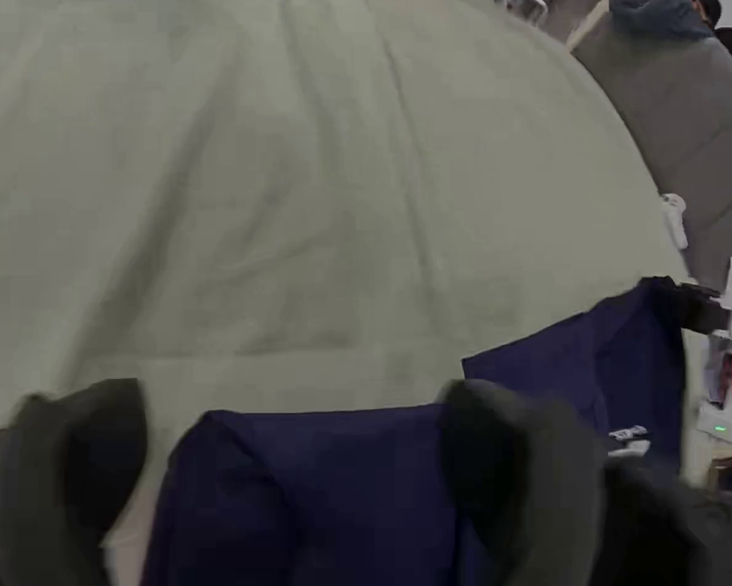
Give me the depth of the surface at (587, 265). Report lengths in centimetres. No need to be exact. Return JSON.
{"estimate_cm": 32}
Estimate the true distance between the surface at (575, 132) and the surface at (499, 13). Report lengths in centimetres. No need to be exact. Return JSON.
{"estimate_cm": 38}
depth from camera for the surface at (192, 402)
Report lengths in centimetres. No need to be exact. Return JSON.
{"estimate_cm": 13}
